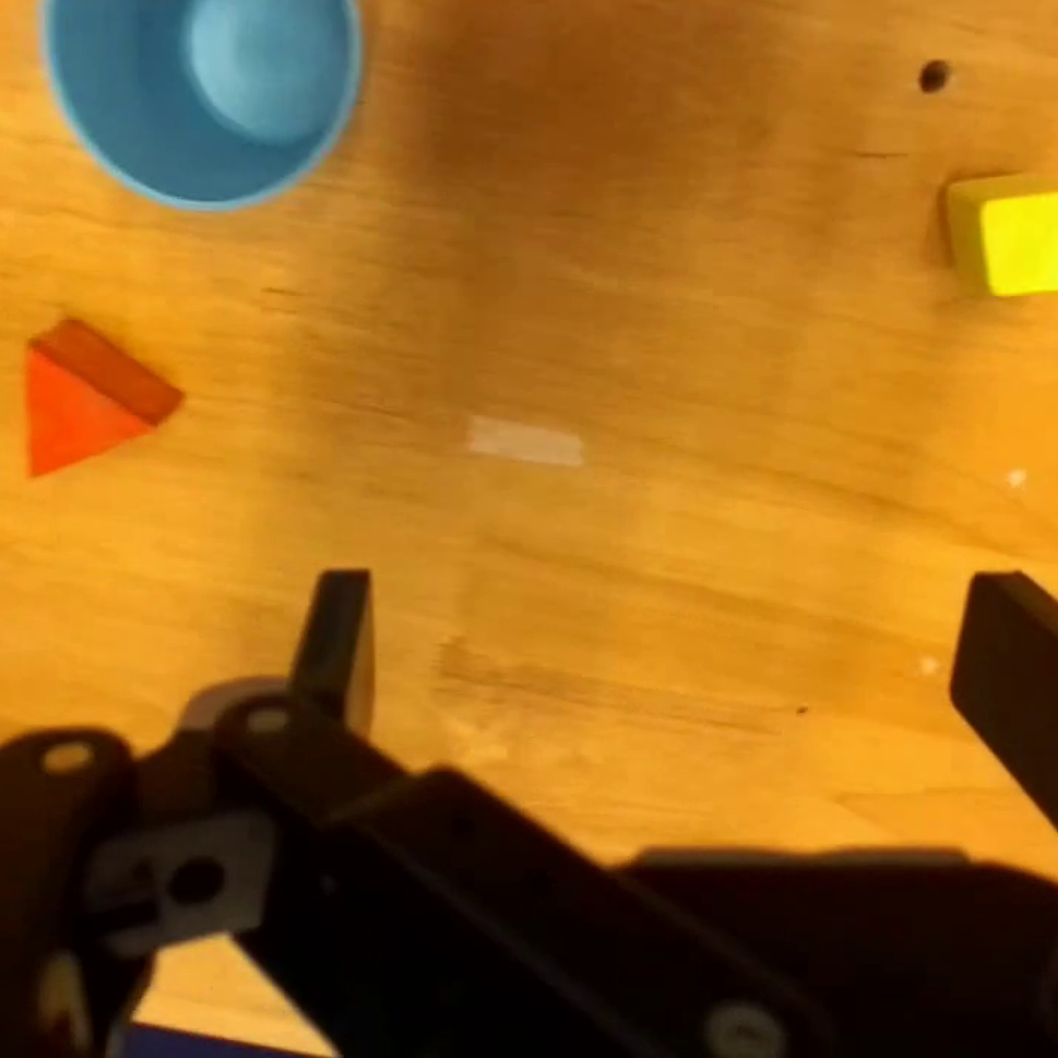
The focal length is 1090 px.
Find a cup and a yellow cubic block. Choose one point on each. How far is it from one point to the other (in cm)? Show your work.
Cup: at (207, 73), depth ≈ 35.4 cm
Yellow cubic block: at (1014, 215), depth ≈ 33.3 cm
Difference across the image ≈ 25.6 cm
Depth difference = 35.4 - 33.3 = 2.1 cm
Straight-line distance = sqrt(difference across the image^2 + depth difference^2) = sqrt(25.6^2 + 2.1^2) = 25.7 cm
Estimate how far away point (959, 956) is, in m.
0.085
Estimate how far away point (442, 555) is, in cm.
40.8
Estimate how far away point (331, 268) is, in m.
0.376
